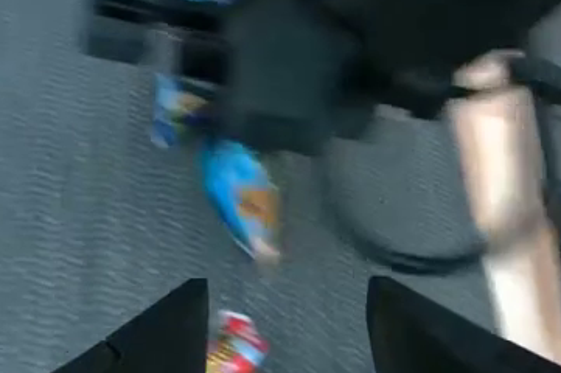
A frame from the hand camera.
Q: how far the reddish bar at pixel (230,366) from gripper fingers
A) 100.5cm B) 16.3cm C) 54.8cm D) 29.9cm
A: B
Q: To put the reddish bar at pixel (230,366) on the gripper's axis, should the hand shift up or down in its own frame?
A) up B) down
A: B
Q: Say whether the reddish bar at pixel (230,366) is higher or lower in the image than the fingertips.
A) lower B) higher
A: A
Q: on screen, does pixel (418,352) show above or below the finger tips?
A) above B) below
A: B
